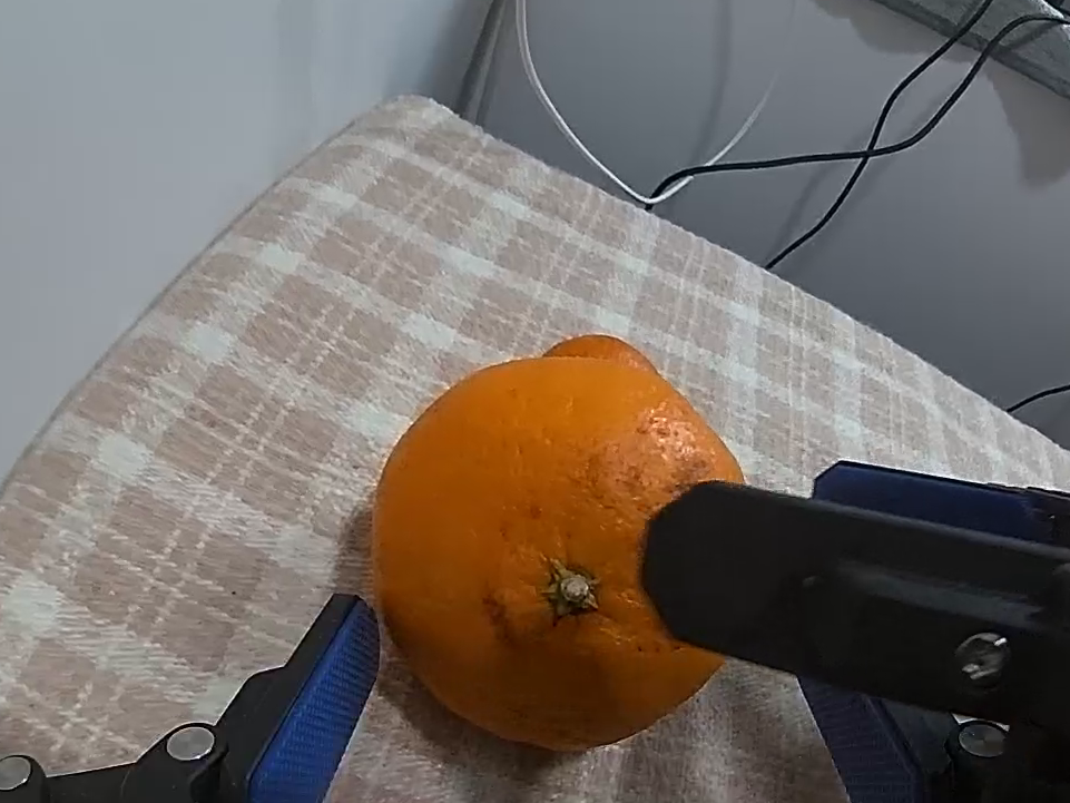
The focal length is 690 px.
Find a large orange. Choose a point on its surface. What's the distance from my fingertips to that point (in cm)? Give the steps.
Where the fingertips would meet: at (585, 601), depth ≈ 13.1 cm
Large orange: at (517, 505), depth ≈ 10.5 cm
Forward = object depth - fingertip depth = 10.5 - 13.1 = -2.6 cm
Right of the fingertips ≈ -1.0 cm
Down from the fingertips ≈ -2.2 cm
Straight-line distance = √(forward² + right² + down²) = √((-2.6)² + (-1.0)² + (-2.2)²) = 3.5 cm
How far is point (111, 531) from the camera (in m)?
0.118
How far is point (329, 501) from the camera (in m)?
0.147
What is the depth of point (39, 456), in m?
0.118
